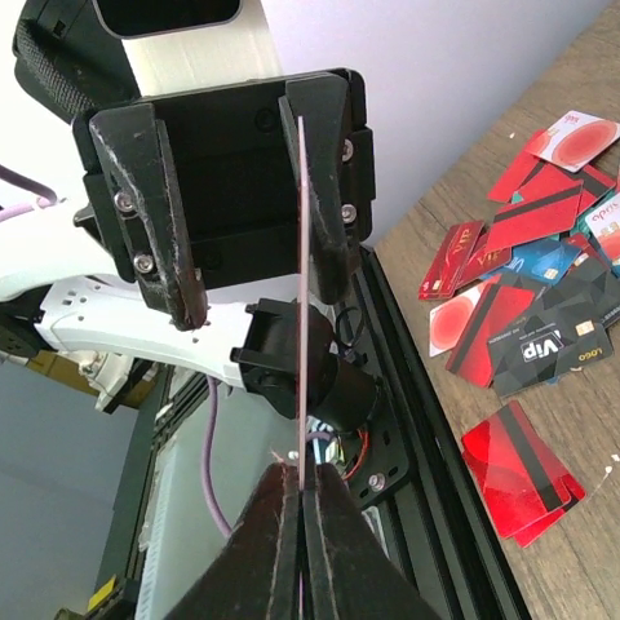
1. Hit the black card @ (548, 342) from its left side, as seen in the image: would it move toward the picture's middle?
no
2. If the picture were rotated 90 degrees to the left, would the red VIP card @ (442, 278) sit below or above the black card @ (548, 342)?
below
